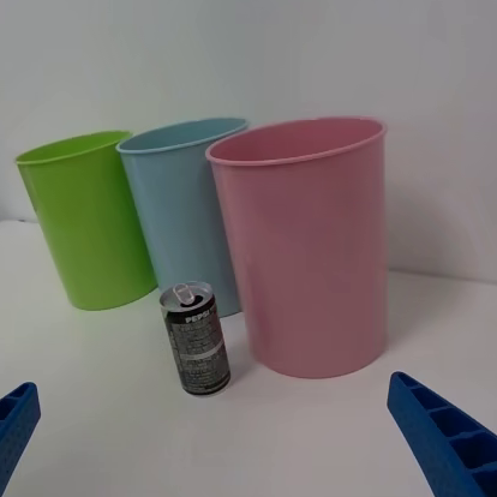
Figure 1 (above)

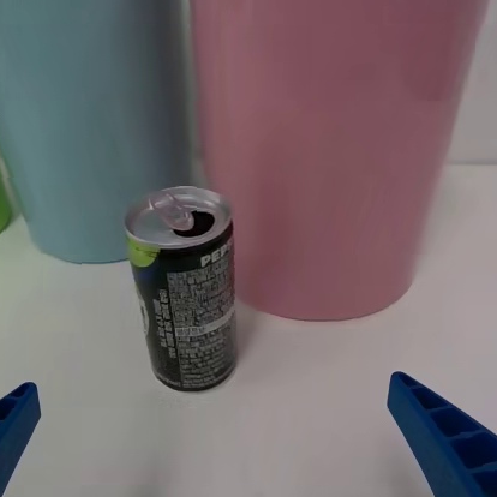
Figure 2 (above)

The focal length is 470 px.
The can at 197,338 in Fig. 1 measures 0.05 m across.
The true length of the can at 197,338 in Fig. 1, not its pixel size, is 0.11 m.
